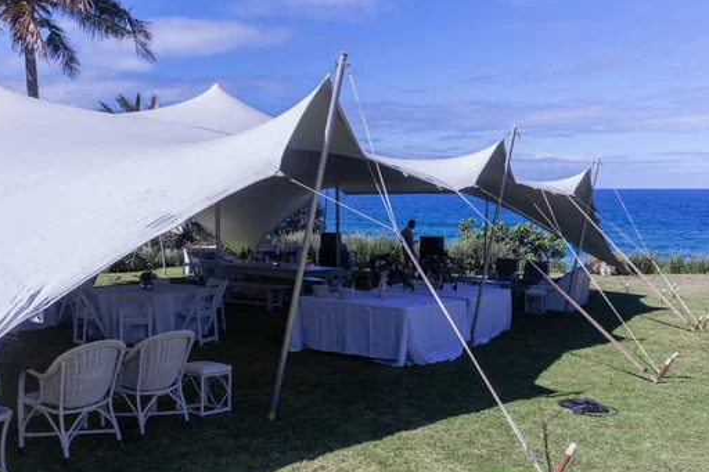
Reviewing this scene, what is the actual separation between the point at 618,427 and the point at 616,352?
3089mm

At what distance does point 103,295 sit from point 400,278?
11.8 feet

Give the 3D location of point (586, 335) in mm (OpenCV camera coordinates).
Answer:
(3134, 1350, 9297)

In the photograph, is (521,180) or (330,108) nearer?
(330,108)

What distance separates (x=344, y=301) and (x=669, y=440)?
355 centimetres

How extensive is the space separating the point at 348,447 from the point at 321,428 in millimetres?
445

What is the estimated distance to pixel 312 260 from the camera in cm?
1662

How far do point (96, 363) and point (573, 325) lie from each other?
7576 mm

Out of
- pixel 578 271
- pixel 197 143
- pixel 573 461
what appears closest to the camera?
pixel 573 461

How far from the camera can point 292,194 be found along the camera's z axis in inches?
548

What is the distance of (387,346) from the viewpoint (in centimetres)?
724

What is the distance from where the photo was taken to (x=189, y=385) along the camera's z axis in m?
6.23

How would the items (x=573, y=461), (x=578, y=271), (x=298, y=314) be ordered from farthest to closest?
(x=578, y=271) → (x=298, y=314) → (x=573, y=461)

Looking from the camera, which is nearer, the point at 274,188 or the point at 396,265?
the point at 396,265

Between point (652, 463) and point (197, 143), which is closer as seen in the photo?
point (652, 463)

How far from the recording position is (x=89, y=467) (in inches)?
165

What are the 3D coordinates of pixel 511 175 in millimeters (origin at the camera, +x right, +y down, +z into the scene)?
(1987, -770, 8720)

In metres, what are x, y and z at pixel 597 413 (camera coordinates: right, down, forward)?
(2.00, 1.46, 5.66)

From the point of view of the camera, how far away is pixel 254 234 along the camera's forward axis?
1394 centimetres

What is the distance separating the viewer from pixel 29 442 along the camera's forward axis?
4600 mm

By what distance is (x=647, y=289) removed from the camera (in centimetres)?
1412

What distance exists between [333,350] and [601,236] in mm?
5738

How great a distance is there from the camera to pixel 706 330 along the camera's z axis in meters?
9.74
